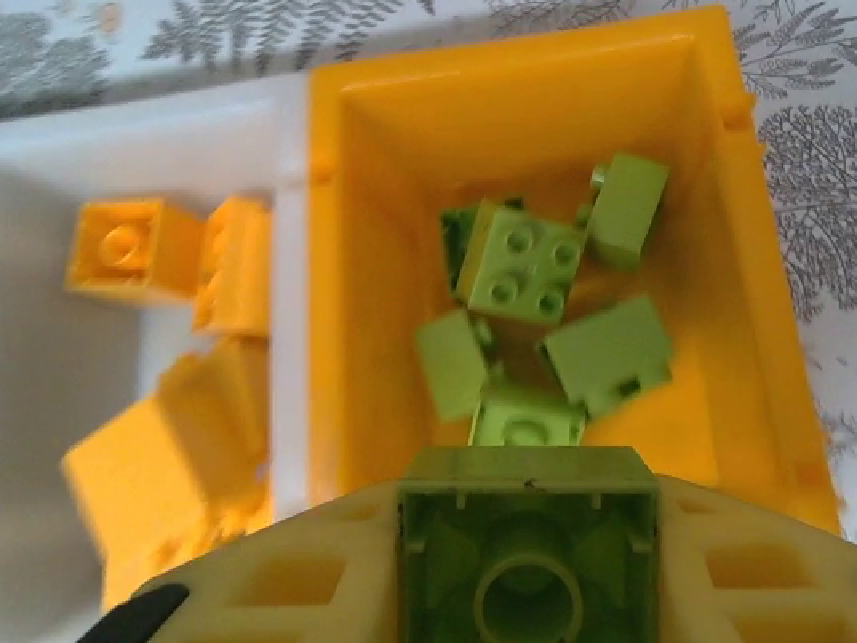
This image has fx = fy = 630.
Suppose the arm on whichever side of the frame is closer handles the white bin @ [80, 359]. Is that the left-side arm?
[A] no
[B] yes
[B]
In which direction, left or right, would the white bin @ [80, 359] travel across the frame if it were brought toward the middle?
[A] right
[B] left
[A]
